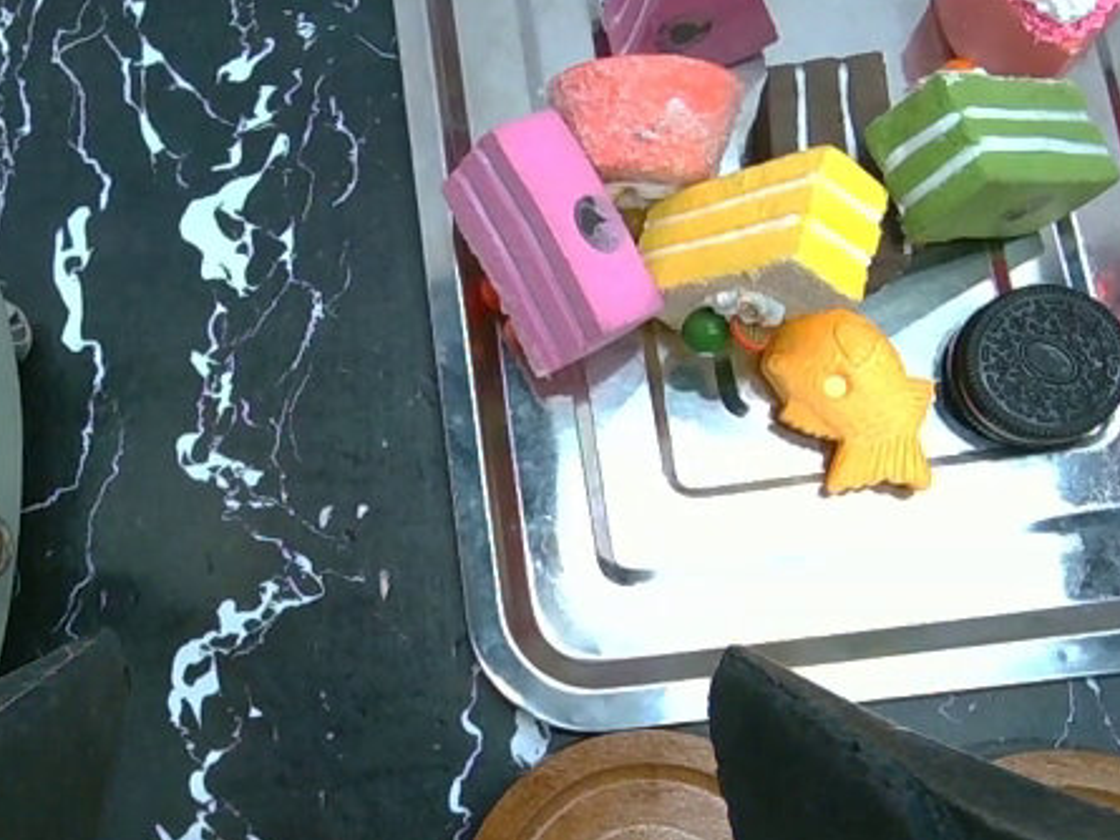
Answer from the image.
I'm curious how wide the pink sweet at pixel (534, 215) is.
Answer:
4cm.
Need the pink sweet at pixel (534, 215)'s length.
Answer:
7cm.
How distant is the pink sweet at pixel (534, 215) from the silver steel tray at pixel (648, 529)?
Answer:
10cm.
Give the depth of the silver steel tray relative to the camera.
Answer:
30cm.
